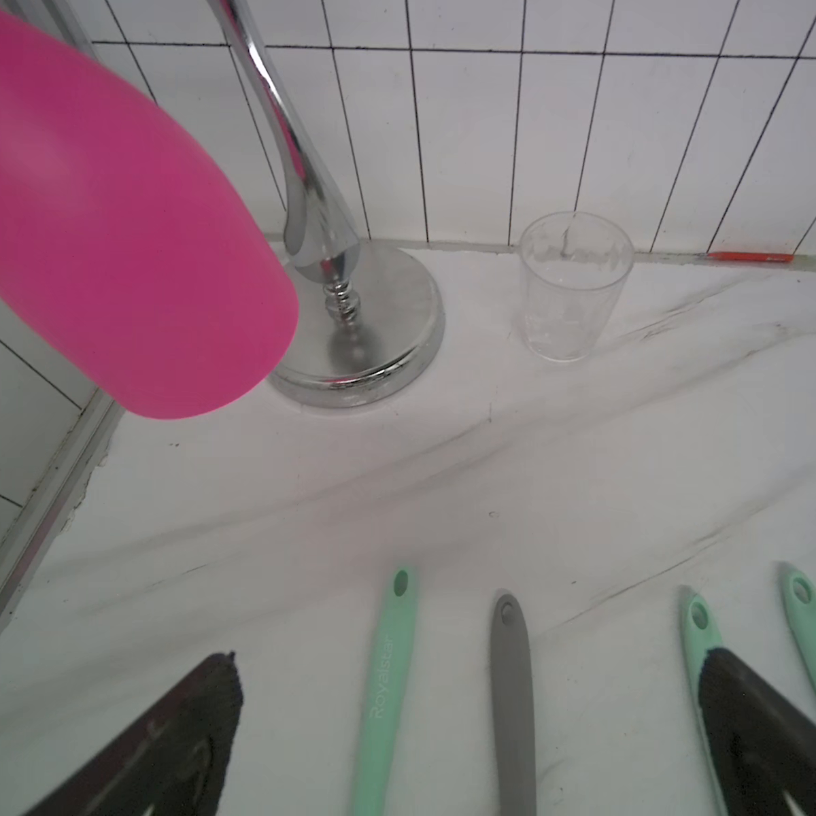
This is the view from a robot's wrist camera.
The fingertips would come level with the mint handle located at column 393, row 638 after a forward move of 10.2 centimetres.
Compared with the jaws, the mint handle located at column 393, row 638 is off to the left.
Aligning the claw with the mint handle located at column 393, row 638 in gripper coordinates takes 3.5 centimetres left and 12.1 centimetres down.
